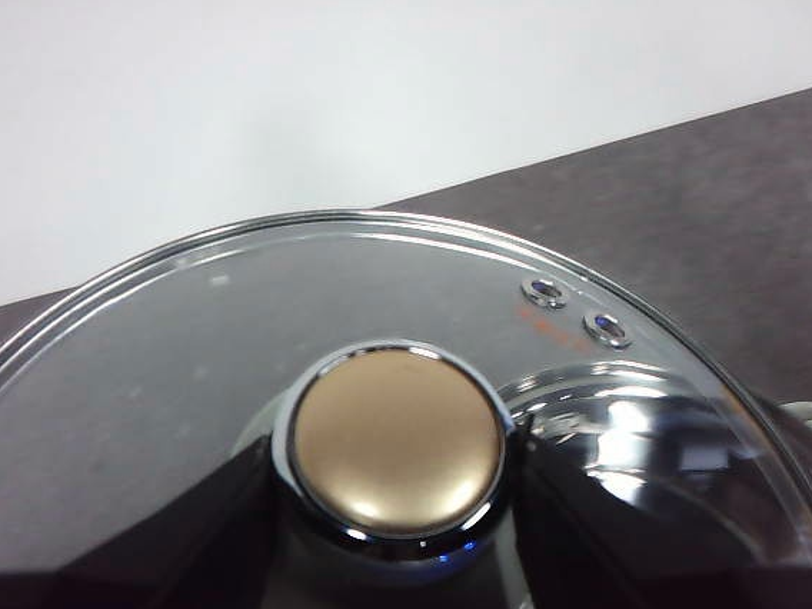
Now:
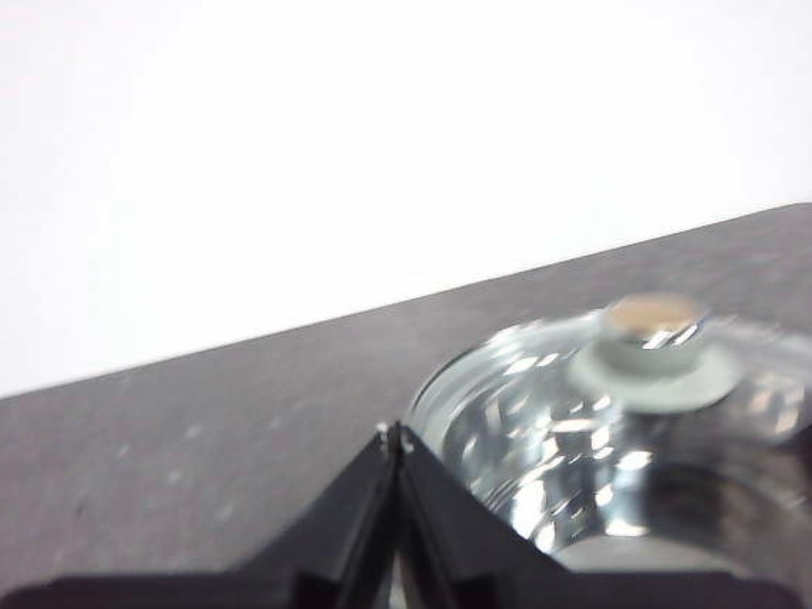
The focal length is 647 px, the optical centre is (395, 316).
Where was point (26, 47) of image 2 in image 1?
out of view
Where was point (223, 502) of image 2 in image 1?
hidden
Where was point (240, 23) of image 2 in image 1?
out of view
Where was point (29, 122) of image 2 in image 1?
[15, 50]
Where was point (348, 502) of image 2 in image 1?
on the gripper
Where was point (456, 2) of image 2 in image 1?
out of view
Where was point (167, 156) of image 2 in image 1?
[168, 79]
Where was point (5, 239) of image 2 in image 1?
[7, 173]
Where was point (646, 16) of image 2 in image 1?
out of view
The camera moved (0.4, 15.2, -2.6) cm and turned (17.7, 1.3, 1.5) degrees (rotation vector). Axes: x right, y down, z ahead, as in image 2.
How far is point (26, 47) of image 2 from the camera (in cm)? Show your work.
Match in image 1: out of view, so can't triangulate
Depth by eye ≈ 62.7 cm
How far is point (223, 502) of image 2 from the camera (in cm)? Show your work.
Match in image 1: hidden, so can't triangulate
Depth by eye ≈ 51.6 cm
